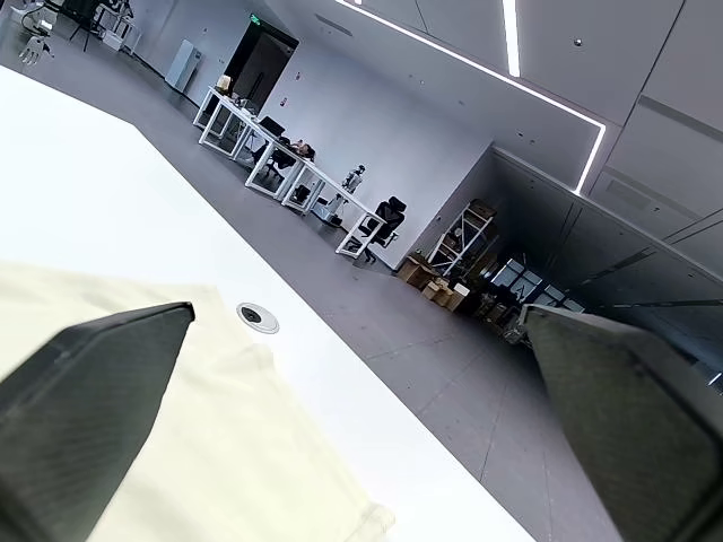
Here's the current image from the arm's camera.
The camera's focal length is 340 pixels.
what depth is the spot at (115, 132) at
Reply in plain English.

Maybe 27 inches.

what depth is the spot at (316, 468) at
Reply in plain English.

Maybe 12 inches.

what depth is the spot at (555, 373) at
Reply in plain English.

Maybe 3 inches.

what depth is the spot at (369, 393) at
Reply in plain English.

Maybe 17 inches.

